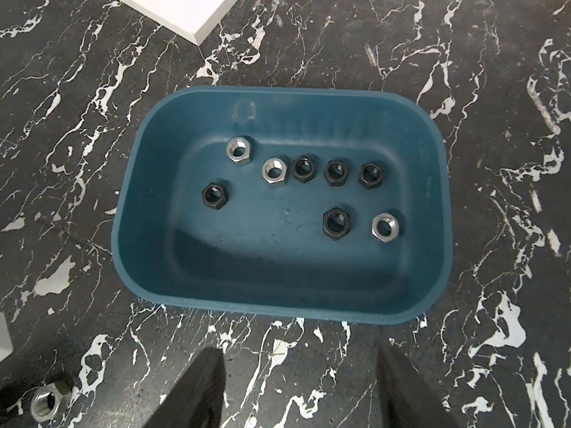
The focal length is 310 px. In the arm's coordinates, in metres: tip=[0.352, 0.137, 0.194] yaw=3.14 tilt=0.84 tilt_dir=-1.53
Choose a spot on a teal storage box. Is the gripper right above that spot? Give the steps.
Teal storage box: at (279, 292)
Where the gripper would land: (313, 333)
Offset right in the image ≈ -0.029 m
Offset up in the image ≈ 0.030 m
Image right, in the arm's axes = (cos(yaw), sin(yaw)) = (cos(3.14), sin(3.14)) = (-1.000, 0.002)
Image up, in the arm's axes = (-sin(yaw), cos(yaw)) = (-0.002, -1.000)
Move = offset right × image right + offset up × image up = -0.029 × (-1.000, 0.002) + 0.030 × (-0.002, -1.000) = (0.029, -0.030) m
New position = tip + move = (0.352, 0.137) + (0.029, -0.030) = (0.381, 0.107) m
Distance to move = √(0.029² + (-0.030)²) = 0.042 m
Lined up (within 0.02 m)? 0.042 ≥ 0.02, so no
